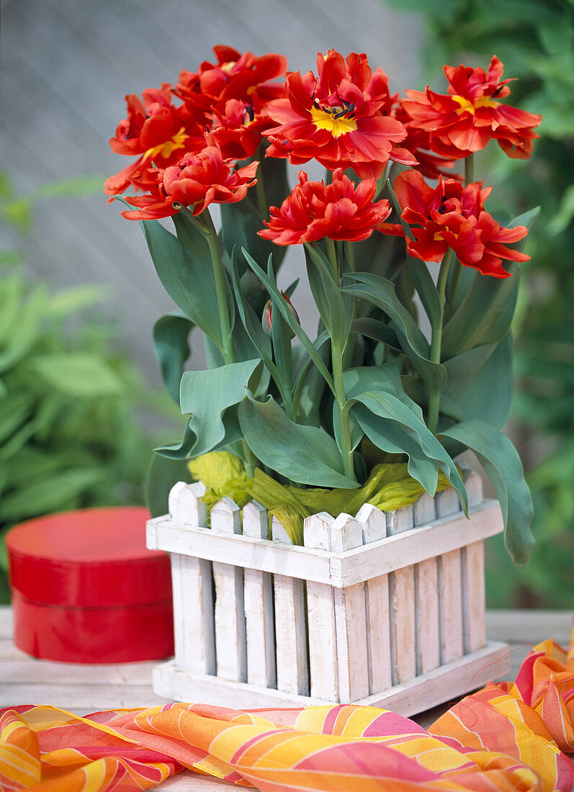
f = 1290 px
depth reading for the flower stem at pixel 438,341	33.8 inches
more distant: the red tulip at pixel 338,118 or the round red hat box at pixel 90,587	the round red hat box
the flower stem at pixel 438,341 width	0.3 inches
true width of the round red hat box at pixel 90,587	5.3 inches
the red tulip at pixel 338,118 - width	3.4 inches
